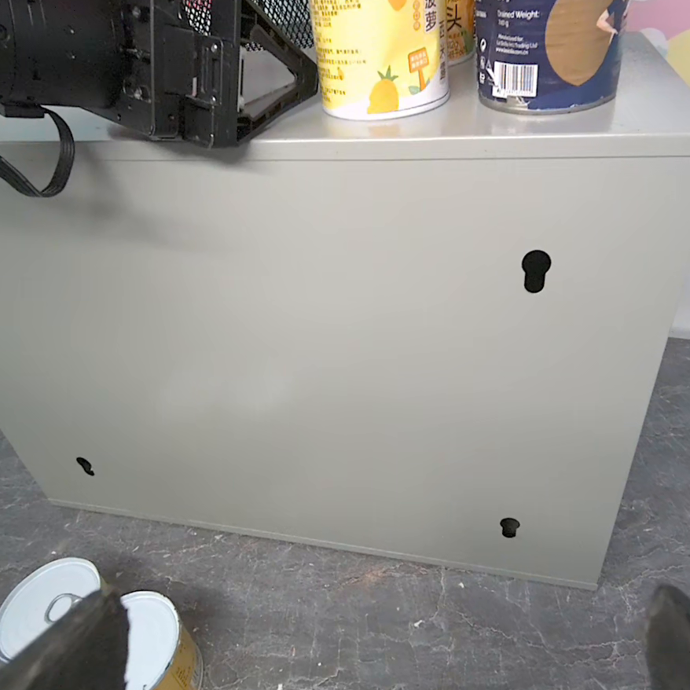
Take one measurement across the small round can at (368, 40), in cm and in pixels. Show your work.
Actual span ≈ 6.5 cm
Opposite edges: (316, 46), (440, 32)
Span in pixels = sqrt((440 - 316)^2 + (46 - 32)^2) = 125 px
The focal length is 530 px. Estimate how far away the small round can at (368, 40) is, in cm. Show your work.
Depth = focal length * actual span / span in pixels = 530 * 6.5 / 125 = 27.6 cm
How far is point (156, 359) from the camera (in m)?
0.38
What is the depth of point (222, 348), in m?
0.36
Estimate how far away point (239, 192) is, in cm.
28.9
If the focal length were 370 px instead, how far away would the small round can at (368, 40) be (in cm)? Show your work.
Depth = focal length * actual span / span in pixels = 370 * 6.5 / 125 = 19.2 cm
